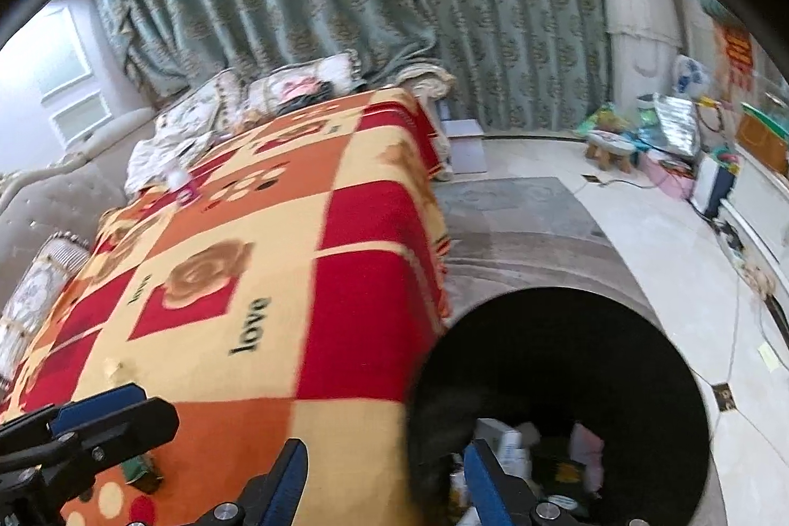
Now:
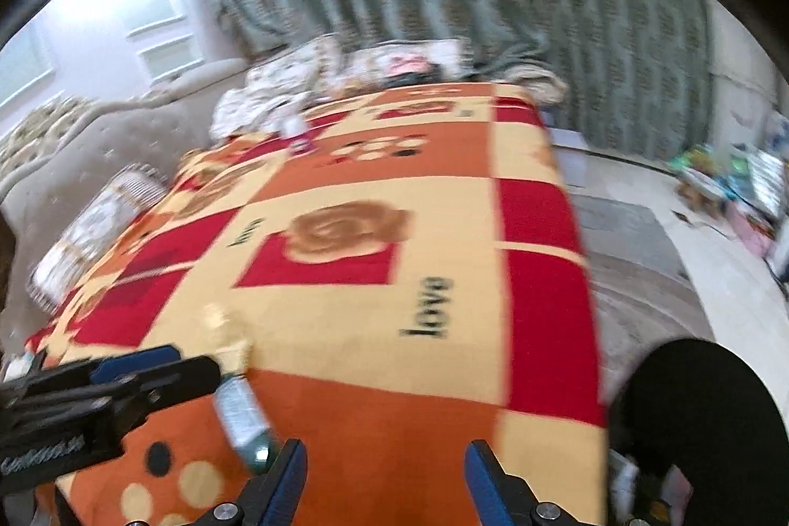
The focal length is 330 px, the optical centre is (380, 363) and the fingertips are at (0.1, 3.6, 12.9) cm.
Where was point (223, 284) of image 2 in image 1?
[122, 338]
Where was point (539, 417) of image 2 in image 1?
[327, 401]
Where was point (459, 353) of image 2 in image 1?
[266, 359]
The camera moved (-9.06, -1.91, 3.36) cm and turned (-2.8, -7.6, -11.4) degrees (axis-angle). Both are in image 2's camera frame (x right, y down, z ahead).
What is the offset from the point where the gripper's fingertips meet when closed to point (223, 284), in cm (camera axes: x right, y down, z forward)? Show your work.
In image 1: (122, 338)
Lens distortion: too large to triangulate
Estimated depth ≈ 29.6 cm
Right of the camera ≈ -15.7 cm
Down from the camera ≈ -8.0 cm
From the fingertips = (right, down, depth) - fingertips = (-15.7, -8.0, 29.6) - (0.1, 3.6, 12.9) = (-15.8, -11.6, 16.7) cm
Between the fingers? no
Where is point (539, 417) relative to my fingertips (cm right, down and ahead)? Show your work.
In image 1: (327, 401)
Lens distortion: too large to triangulate
Estimated depth ≈ 15.4 cm
Right of the camera ≈ 8.2 cm
Down from the camera ≈ 2.7 cm
From the fingertips = (right, down, depth) - fingertips = (8.2, 2.7, 15.4) - (0.1, 3.6, 12.9) = (8.1, -0.9, 2.5) cm
Between the fingers? no
